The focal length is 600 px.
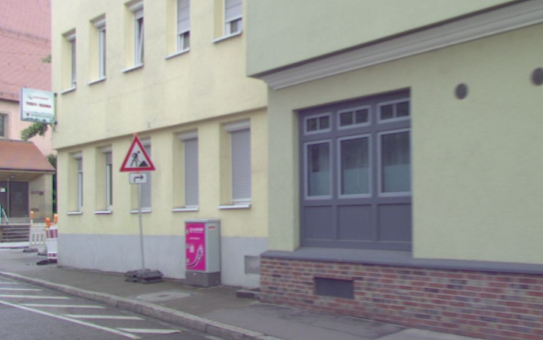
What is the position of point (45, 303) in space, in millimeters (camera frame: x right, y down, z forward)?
(-4027, 2335, 10866)

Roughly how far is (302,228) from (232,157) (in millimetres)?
3103

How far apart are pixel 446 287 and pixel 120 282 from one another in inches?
309

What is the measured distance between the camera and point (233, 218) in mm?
10982

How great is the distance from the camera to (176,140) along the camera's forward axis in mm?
12649

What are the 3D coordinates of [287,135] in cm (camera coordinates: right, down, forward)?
(25, -50, 902)

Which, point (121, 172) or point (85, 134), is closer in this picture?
point (121, 172)

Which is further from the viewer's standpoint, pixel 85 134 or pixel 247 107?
pixel 85 134

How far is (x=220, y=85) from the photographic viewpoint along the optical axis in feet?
36.7

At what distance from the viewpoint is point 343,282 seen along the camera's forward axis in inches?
320

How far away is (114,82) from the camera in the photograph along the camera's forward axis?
14002 mm

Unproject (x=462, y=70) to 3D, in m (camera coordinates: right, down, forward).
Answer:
(2.18, -1.11, 6.73)

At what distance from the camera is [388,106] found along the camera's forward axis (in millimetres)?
8058

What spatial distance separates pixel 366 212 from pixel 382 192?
0.41 m

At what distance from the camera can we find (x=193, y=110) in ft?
38.8

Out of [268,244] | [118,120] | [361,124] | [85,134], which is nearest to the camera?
[361,124]

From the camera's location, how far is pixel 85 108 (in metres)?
15.0

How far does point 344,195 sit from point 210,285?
3.93 metres

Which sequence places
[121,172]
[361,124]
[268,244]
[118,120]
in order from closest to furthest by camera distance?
[361,124] → [268,244] → [121,172] → [118,120]

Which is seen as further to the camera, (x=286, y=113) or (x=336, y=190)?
(x=286, y=113)

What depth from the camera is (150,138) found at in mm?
12910

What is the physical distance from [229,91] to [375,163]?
4.00 meters

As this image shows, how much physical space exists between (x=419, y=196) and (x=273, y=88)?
127 inches
